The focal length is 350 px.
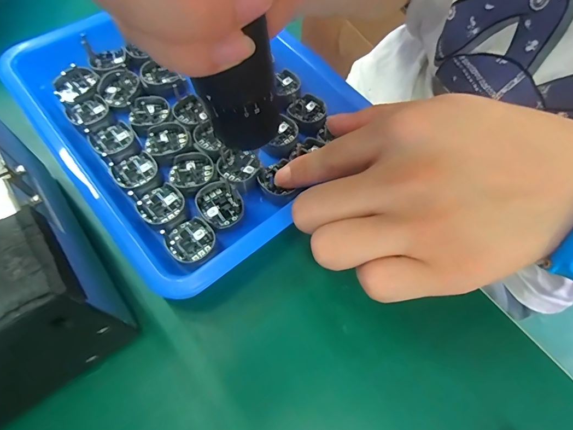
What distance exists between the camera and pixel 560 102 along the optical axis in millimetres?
216

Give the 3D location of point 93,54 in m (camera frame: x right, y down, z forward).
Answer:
(-0.138, -0.116, 0.264)

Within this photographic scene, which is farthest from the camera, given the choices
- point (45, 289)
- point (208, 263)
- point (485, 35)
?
point (485, 35)

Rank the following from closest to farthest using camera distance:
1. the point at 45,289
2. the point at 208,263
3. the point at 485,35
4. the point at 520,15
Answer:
1. the point at 45,289
2. the point at 208,263
3. the point at 520,15
4. the point at 485,35

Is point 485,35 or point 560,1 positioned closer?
point 560,1

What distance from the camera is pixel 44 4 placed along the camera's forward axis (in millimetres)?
382

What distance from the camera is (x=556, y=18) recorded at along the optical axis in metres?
0.200

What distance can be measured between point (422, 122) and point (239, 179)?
11.7 centimetres

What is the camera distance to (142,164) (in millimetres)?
222

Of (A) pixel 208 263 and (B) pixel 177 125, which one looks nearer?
(A) pixel 208 263

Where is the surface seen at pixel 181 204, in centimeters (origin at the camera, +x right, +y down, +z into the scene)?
(-6.1, -0.6, 21.1)

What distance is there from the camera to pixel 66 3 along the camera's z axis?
15.72 inches

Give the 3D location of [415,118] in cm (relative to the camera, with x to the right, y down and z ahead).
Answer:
(5.4, -4.0, 14.1)

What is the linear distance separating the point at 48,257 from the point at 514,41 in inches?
11.25

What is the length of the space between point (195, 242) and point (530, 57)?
247mm

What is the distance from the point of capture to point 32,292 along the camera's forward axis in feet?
0.380

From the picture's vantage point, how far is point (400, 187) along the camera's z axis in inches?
5.47

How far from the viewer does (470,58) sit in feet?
0.832

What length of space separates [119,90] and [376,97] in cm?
25.1

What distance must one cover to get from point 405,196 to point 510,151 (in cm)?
4.4

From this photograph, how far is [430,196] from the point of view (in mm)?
133

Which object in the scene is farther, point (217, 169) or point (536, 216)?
point (217, 169)

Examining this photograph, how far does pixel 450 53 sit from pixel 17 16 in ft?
1.359
